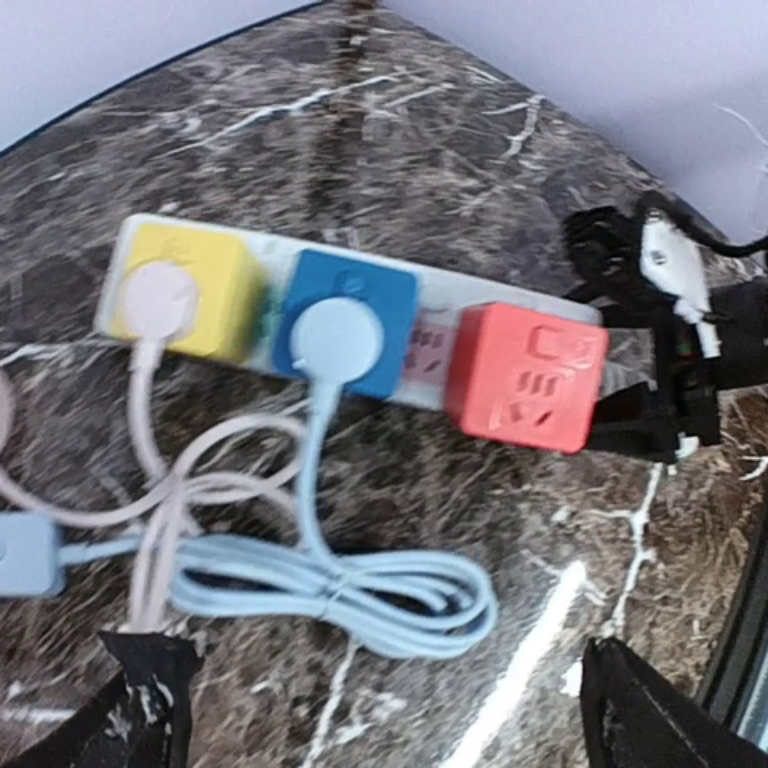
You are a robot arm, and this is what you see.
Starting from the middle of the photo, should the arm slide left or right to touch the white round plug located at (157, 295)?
left
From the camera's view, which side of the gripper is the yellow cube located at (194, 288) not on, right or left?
right
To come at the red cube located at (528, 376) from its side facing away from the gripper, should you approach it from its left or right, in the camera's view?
right
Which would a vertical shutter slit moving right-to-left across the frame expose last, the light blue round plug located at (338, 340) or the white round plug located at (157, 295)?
the white round plug
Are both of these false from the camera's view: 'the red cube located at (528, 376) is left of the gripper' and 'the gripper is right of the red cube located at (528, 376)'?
yes
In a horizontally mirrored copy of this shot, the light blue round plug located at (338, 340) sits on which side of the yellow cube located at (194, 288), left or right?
left
